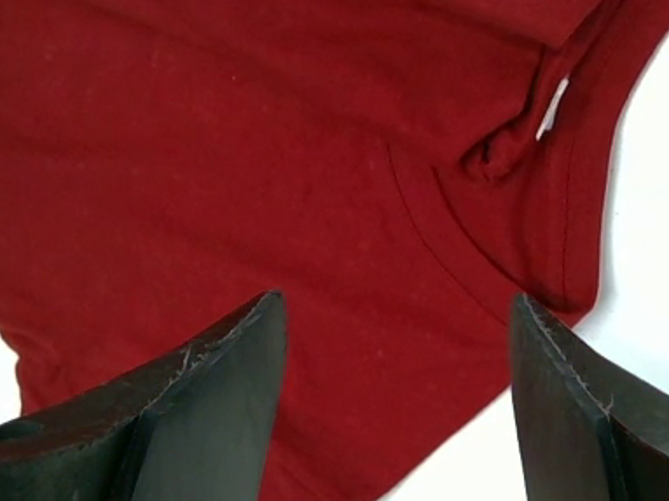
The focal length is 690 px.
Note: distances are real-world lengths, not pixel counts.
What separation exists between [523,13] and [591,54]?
0.140 feet

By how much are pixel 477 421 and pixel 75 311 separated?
0.736 ft

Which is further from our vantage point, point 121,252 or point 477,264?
point 121,252

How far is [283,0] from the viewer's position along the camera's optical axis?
295 millimetres

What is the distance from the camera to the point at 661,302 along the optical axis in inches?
11.11

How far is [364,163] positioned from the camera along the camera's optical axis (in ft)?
1.039

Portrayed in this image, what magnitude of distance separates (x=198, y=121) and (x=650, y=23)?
0.212m

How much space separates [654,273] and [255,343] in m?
0.215

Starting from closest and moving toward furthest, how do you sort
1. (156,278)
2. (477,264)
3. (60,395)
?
1. (477,264)
2. (156,278)
3. (60,395)

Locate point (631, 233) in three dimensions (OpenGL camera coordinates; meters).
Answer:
(0.127, 0.007, -0.281)

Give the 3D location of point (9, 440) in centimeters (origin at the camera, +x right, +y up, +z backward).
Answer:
(-3.3, -1.9, -7.4)

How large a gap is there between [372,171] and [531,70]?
8.6 centimetres

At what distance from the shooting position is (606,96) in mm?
271

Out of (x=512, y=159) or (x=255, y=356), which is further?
(x=512, y=159)

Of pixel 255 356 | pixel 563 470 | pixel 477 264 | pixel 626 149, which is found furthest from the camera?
pixel 477 264

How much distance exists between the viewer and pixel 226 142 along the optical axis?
13.44 inches

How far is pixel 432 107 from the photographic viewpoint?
0.283 meters

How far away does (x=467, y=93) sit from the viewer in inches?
10.88

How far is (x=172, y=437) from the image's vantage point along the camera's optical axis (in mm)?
87

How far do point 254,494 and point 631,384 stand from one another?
0.232 feet

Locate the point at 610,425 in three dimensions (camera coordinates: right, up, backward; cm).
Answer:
(3.2, -2.0, -7.6)

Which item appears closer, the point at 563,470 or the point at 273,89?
the point at 563,470

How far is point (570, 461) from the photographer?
83 millimetres
